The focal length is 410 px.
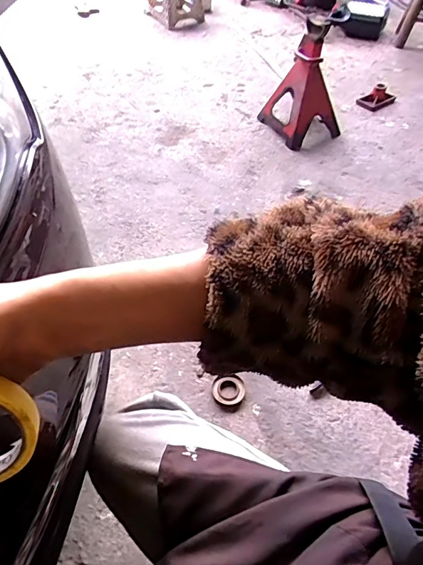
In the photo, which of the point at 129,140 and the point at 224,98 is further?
the point at 224,98

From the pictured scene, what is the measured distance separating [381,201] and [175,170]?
2.306 feet

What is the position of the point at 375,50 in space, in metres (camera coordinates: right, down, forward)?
(0.754, -1.065, 1.883)

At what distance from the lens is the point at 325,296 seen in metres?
0.268

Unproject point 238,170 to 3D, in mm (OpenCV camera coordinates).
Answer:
(97, -398, 1454)

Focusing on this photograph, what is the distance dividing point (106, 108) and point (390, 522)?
5.617 feet

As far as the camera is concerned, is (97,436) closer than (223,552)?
No

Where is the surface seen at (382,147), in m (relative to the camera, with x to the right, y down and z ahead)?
(0.629, -0.498, 1.510)

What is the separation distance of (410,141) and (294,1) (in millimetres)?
1118

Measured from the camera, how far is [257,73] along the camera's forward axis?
1764 millimetres

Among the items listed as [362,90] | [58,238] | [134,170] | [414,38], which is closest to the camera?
[58,238]

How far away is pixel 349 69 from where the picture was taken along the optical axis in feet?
5.788

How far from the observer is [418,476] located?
263 millimetres

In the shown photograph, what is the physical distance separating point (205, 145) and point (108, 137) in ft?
1.234

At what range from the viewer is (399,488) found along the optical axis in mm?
804

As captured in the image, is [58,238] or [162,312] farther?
[58,238]

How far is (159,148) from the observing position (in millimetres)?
1541

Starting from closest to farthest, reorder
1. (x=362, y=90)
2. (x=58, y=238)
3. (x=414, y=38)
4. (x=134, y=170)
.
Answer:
(x=58, y=238) < (x=134, y=170) < (x=362, y=90) < (x=414, y=38)

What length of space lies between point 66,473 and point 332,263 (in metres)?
0.510

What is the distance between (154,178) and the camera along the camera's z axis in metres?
1.433

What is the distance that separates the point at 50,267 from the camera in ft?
1.882

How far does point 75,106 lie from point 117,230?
77.0 centimetres

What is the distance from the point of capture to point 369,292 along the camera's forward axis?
0.849 ft
